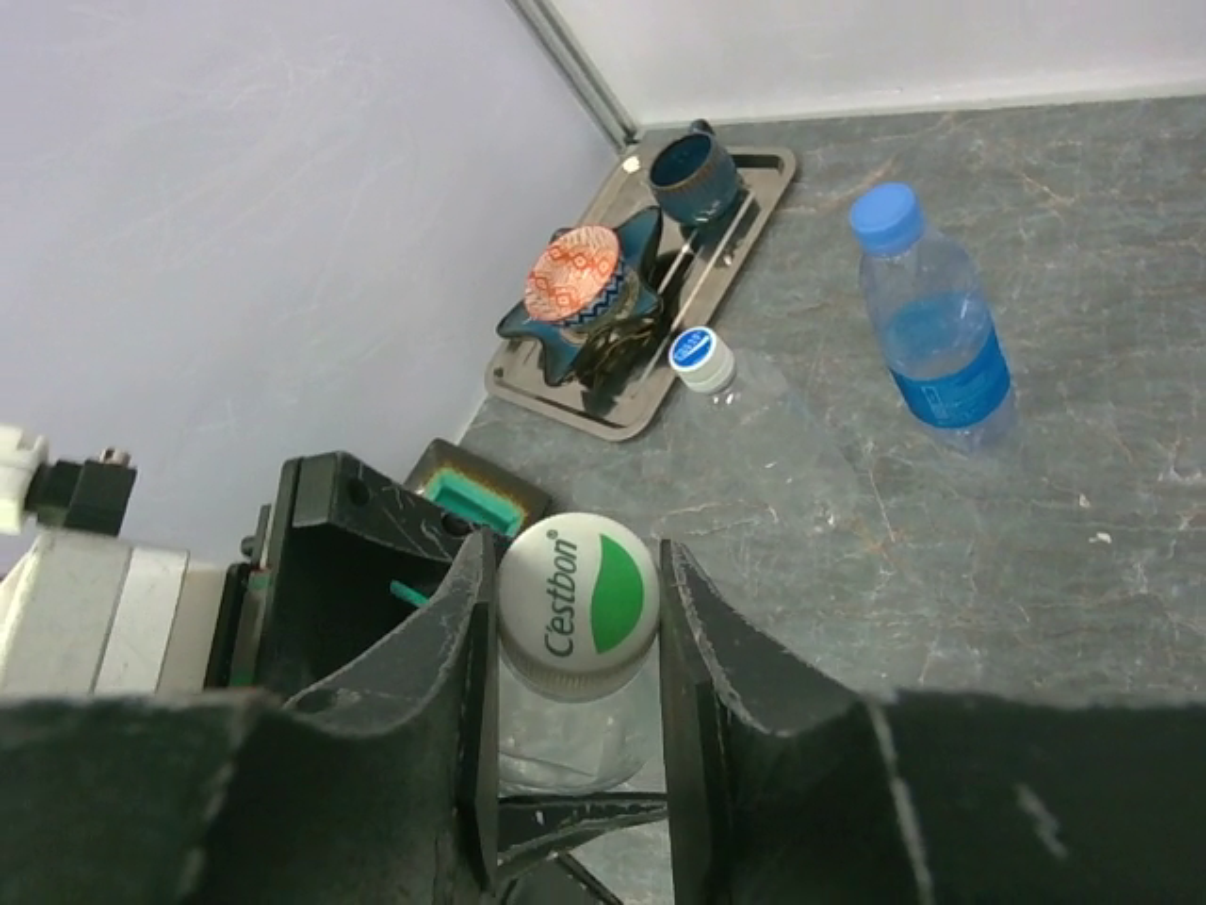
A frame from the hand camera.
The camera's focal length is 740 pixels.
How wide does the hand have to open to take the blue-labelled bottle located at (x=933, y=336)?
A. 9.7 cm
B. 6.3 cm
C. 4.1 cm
B
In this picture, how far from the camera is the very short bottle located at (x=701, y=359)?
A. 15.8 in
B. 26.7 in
A
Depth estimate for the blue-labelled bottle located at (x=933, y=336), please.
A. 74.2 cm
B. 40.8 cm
B
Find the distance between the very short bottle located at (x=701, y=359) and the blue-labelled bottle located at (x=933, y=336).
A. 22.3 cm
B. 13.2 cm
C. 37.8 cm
B
